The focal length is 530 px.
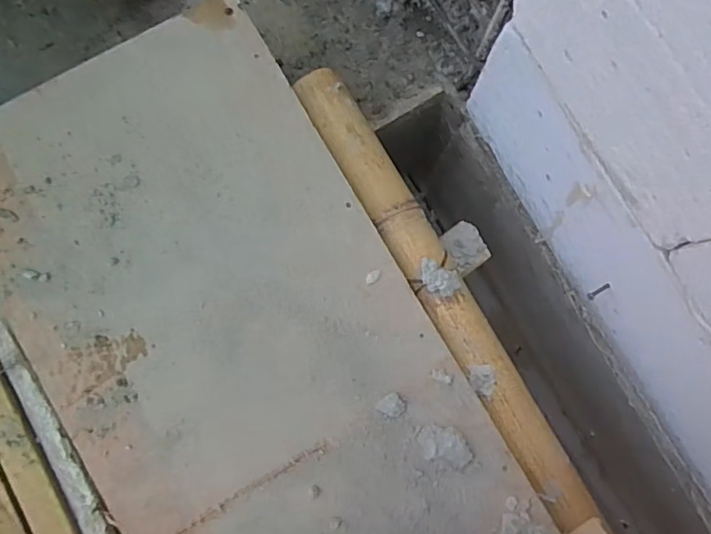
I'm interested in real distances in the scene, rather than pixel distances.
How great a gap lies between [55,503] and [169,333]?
8.97 inches

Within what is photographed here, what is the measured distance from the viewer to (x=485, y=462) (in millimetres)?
543

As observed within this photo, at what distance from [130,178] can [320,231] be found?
21.0 cm

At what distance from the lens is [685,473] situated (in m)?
0.615

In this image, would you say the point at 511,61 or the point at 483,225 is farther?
the point at 483,225

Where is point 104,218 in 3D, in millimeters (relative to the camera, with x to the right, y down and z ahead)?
(-264, -51, 561)

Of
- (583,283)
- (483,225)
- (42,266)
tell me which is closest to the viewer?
(42,266)

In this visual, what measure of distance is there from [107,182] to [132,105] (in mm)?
90

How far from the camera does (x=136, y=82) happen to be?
1.912 ft

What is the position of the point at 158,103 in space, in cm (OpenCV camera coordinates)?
(-21.6, -18.0, 58.4)

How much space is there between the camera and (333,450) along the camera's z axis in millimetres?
552

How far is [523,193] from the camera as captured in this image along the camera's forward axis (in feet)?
2.054

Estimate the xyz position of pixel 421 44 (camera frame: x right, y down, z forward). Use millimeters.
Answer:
(85, -287, 688)

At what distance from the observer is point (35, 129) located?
57.2 centimetres

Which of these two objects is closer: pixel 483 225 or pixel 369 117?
pixel 369 117

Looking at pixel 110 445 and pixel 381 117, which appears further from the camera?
pixel 381 117

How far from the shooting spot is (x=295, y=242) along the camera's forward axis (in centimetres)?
57.0

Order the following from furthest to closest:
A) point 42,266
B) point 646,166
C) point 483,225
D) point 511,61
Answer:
point 483,225
point 42,266
point 511,61
point 646,166

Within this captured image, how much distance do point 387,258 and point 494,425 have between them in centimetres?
20.7

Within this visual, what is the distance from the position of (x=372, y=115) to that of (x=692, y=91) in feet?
1.336

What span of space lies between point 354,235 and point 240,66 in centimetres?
22.7

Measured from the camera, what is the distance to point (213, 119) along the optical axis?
23.03 inches

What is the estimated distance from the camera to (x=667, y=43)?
0.319 m
